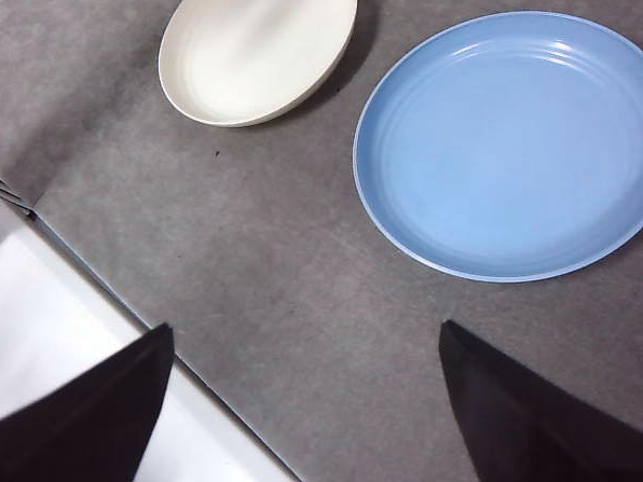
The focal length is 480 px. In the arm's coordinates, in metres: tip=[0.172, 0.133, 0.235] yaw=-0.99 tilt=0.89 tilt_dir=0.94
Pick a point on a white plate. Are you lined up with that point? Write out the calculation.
White plate: at (260, 40)
Where the gripper would land if lowered straight down: (443, 409)
Gap right in the image ≈ -0.126 m
Gap up in the image ≈ 0.327 m
Image right, in the arm's axes = (cos(yaw), sin(yaw)) = (cos(-0.99), sin(-0.99)) = (0.549, -0.836)
Image up, in the arm's axes = (-sin(yaw), cos(yaw)) = (0.836, 0.549)
Move = gap right × image right + gap up × image up = -0.126 × (0.549, -0.836) + 0.327 × (0.836, 0.549) = (0.204, 0.285) m
New position = tip + move = (0.172, 0.133) + (0.204, 0.285) = (0.376, 0.418) m
Distance to move = √(0.204² + 0.285²) = 0.350 m
Lined up (within 0.02 m)? 0.350 ≥ 0.02, so no
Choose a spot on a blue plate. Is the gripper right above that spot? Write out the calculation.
Blue plate: at (503, 142)
Where the gripper would land if lowered straight down: (443, 409)
Gap right in the image ≈ 0.064 m
Gap up in the image ≈ 0.174 m
Image right, in the arm's axes = (cos(yaw), sin(yaw)) = (cos(-0.99), sin(-0.99)) = (0.549, -0.836)
Image up, in the arm's axes = (-sin(yaw), cos(yaw)) = (0.836, 0.549)
Move = gap right × image right + gap up × image up = 0.064 × (0.549, -0.836) + 0.174 × (0.836, 0.549) = (0.181, 0.042) m
New position = tip + move = (0.172, 0.133) + (0.181, 0.042) = (0.353, 0.175) m
Distance to move = √(0.181² + 0.042²) = 0.186 m
Lined up (within 0.02 m)? 0.186 ≥ 0.02, so no
